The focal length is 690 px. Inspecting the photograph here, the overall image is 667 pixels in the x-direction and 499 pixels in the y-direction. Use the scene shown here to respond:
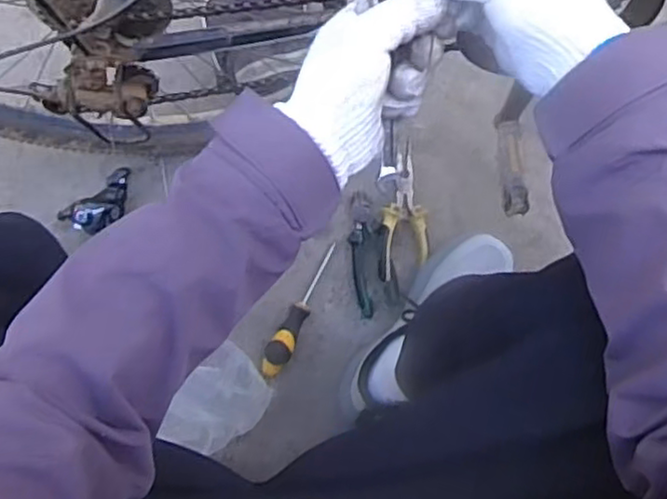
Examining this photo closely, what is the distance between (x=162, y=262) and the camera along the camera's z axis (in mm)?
408

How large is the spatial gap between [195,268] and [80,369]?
85 mm

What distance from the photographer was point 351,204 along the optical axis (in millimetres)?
944

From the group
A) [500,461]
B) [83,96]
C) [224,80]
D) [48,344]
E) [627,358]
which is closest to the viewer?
[48,344]

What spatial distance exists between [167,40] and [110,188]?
373 mm

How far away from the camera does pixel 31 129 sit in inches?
34.52

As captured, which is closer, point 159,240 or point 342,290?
point 159,240

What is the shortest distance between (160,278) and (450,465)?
0.287 metres

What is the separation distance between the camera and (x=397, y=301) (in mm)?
940

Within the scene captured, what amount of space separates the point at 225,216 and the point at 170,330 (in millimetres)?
76

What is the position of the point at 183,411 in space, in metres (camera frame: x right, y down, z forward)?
(-0.187, 0.202, 0.862)

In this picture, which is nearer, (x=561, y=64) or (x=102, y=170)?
(x=561, y=64)

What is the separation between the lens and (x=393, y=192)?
0.934 meters

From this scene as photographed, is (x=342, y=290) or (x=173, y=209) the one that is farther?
(x=342, y=290)

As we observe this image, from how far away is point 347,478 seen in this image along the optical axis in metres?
0.586

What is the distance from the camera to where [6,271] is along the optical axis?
0.683 meters

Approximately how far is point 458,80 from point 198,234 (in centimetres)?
62.9

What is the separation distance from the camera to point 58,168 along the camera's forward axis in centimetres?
97.2

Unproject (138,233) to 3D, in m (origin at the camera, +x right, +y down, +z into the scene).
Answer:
(-0.118, -0.010, 0.415)

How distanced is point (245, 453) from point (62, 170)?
1.539ft

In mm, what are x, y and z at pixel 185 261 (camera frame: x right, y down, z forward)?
(-88, 7, 410)

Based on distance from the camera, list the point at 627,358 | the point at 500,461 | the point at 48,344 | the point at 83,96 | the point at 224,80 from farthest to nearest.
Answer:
the point at 224,80 → the point at 83,96 → the point at 500,461 → the point at 627,358 → the point at 48,344

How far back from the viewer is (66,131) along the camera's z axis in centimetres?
90.1
